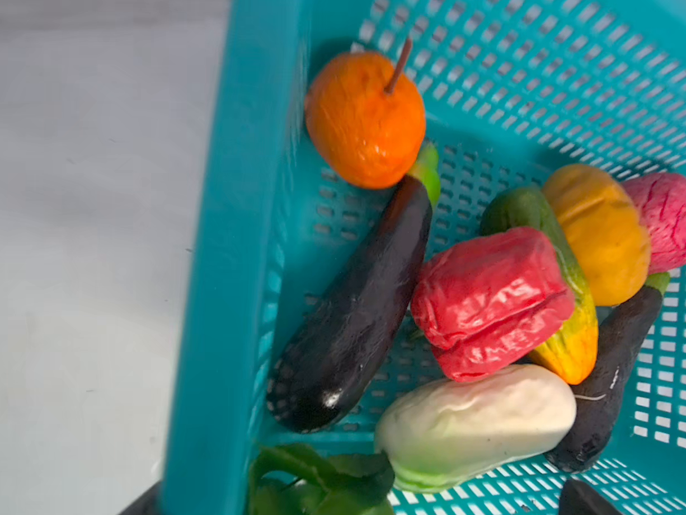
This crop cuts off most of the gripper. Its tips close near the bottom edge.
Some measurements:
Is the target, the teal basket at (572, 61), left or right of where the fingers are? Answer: right
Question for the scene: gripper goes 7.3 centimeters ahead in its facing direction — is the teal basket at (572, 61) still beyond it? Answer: yes
